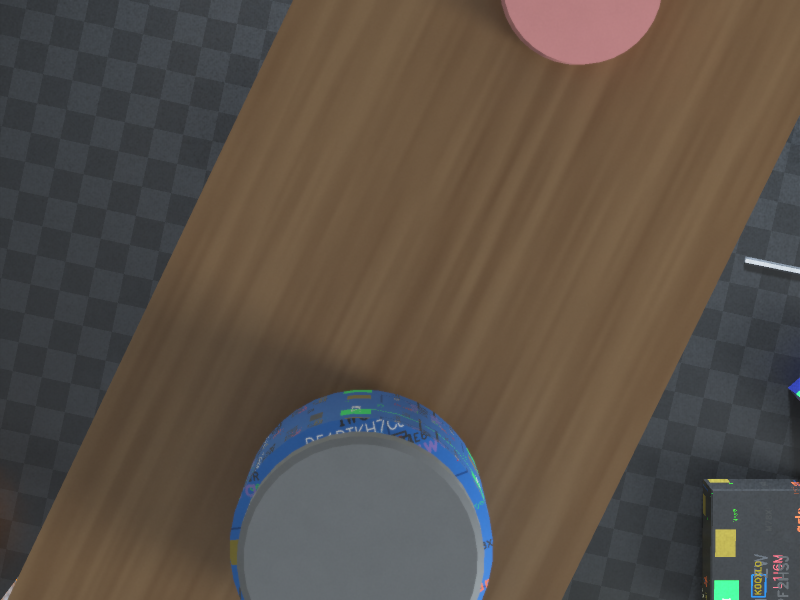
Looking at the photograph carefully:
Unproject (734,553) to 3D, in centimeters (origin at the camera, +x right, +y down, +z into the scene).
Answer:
(16.5, 12.5, 138.6)

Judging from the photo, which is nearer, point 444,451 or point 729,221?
point 444,451

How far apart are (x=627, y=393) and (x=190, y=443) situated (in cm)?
13.8

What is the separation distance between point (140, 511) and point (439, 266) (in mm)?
121

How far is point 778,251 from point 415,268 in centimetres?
57.0

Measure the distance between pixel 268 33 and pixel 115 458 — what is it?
0.557 metres

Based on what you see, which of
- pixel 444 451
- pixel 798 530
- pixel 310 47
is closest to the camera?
pixel 444 451

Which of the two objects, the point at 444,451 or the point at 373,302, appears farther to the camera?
the point at 373,302

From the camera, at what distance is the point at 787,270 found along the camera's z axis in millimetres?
1410

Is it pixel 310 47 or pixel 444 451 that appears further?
pixel 310 47

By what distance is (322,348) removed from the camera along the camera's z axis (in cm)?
87.6

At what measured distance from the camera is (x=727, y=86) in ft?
2.854

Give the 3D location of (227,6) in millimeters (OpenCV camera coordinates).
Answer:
(-86, -147, 1402)

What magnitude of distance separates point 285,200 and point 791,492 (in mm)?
575

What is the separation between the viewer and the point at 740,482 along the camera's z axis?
4.619 ft

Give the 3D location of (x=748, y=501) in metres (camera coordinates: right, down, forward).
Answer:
(0.172, 0.100, 1.384)

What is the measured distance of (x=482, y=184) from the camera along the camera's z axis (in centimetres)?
87.2

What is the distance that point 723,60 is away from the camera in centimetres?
86.9

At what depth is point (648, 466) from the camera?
4.660 ft

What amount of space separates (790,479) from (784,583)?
5.9cm

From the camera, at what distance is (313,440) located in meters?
0.794

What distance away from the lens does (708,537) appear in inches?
54.98

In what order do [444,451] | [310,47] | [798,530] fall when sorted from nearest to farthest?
[444,451], [310,47], [798,530]
